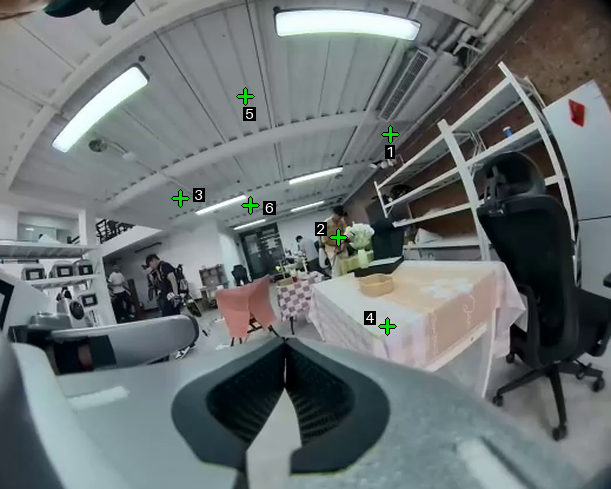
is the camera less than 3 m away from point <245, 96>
yes
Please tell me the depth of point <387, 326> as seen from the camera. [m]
roughly 0.40 m
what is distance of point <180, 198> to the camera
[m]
roughly 3.41 m
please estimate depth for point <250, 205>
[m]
roughly 5.05 m
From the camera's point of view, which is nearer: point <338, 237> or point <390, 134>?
point <338, 237>
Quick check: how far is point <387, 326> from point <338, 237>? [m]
roughly 2.47 m
